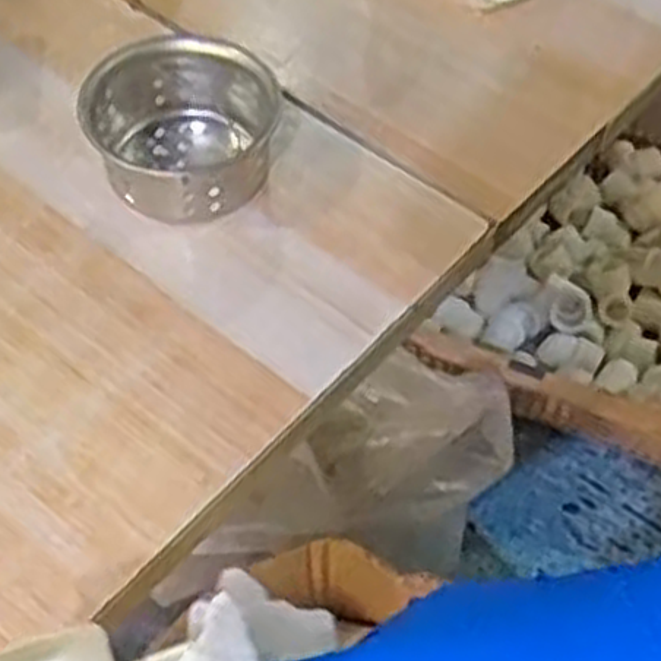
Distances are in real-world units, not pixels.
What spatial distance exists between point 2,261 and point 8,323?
0.097 ft

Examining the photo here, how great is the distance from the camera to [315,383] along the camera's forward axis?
39.5 cm

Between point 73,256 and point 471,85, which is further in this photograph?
point 471,85

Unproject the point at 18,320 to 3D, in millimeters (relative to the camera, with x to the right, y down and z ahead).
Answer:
(-114, -3, 407)

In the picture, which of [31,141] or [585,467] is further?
[585,467]

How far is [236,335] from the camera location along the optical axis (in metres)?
0.407

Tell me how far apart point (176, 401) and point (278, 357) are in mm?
40

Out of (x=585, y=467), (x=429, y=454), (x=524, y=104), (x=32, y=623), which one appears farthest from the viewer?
(x=585, y=467)

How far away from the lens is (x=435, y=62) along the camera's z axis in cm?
50.1

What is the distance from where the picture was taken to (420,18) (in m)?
0.518

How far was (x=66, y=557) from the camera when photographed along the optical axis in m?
0.352

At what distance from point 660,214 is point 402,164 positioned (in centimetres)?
62.3

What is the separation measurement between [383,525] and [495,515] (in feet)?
0.594

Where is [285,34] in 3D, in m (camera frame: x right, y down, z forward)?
(-0.020, -0.135, 0.508)

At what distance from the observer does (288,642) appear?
299 millimetres

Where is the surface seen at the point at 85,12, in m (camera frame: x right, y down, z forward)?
(-0.113, -0.147, 0.514)

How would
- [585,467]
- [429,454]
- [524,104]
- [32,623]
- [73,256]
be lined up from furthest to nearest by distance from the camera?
[585,467] > [429,454] > [524,104] > [73,256] > [32,623]

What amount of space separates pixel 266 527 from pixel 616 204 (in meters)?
0.519

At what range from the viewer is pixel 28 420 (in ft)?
1.257

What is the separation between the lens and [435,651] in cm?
26.6

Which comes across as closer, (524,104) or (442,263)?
(442,263)

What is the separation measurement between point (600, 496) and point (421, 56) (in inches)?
19.76

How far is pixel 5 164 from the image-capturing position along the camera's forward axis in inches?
17.76
